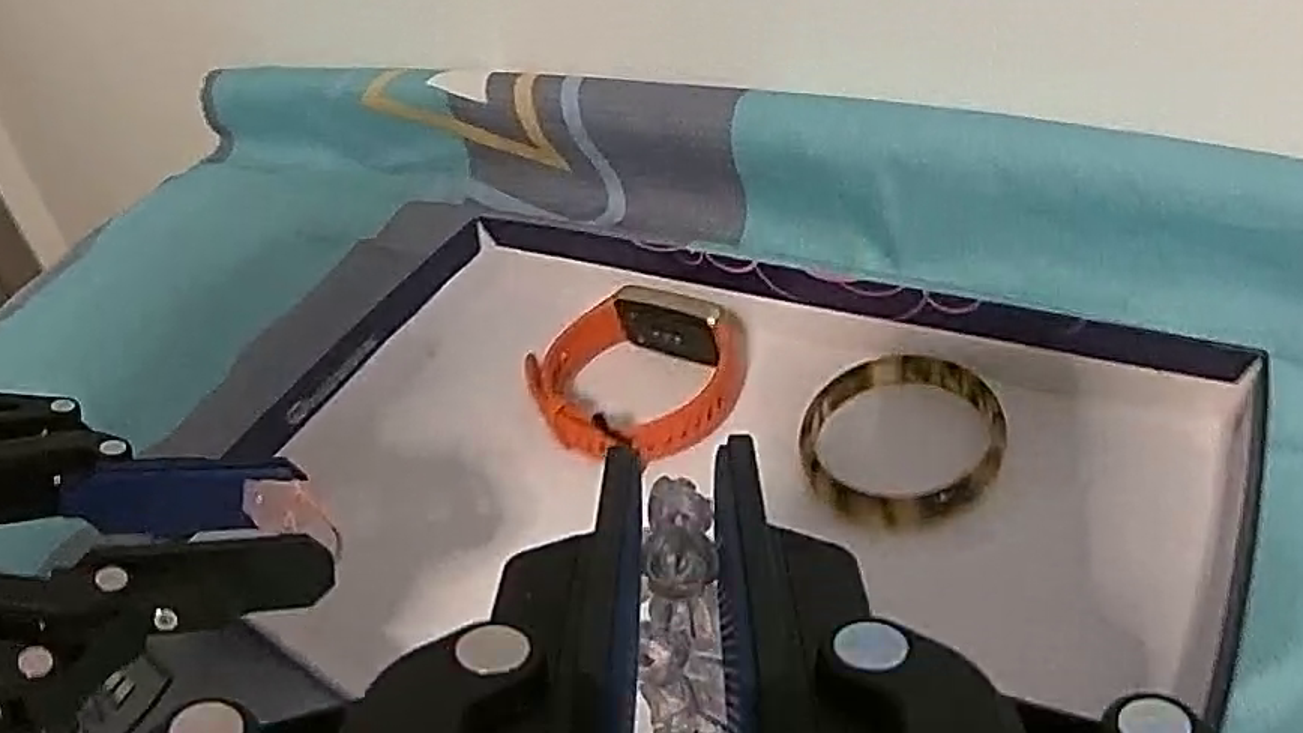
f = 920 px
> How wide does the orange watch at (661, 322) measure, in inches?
About 2.7 inches, judging by the image.
